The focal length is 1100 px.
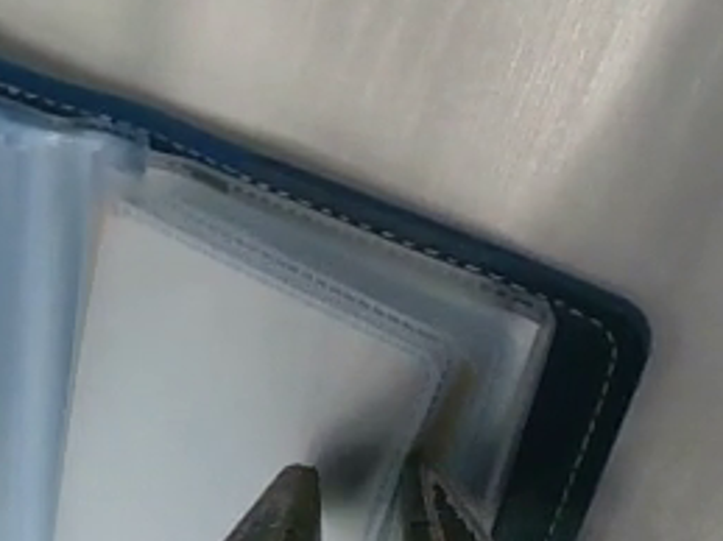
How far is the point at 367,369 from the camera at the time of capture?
5.58 inches

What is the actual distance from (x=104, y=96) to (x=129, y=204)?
16 mm

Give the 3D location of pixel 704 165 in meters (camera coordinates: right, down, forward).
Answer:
(0.038, -0.011, 0.120)

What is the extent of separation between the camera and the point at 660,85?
4.68 inches

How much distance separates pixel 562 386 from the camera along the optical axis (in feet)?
0.443

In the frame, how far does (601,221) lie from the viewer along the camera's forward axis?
128 mm

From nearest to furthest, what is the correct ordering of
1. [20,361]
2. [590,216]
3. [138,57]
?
[590,216] < [138,57] < [20,361]

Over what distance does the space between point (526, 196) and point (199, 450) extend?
0.064m

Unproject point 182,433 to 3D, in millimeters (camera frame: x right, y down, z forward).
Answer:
(-26, 24, 162)

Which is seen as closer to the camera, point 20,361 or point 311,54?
point 311,54

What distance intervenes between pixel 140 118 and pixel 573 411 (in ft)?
0.232

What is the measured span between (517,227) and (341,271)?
23mm

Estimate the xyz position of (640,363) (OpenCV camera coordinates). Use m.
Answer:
(0.034, 0.011, 0.131)

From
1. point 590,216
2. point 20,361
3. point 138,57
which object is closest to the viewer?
point 590,216

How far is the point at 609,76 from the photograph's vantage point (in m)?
0.121

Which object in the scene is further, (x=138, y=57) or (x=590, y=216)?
(x=138, y=57)

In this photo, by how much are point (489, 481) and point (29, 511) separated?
0.087 metres

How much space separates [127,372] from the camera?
163mm

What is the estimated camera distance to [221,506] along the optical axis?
0.539 ft

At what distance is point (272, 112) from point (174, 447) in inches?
2.11

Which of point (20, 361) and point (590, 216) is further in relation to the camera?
point (20, 361)

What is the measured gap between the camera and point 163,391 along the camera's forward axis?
0.161 metres

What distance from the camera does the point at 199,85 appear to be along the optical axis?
0.148 meters
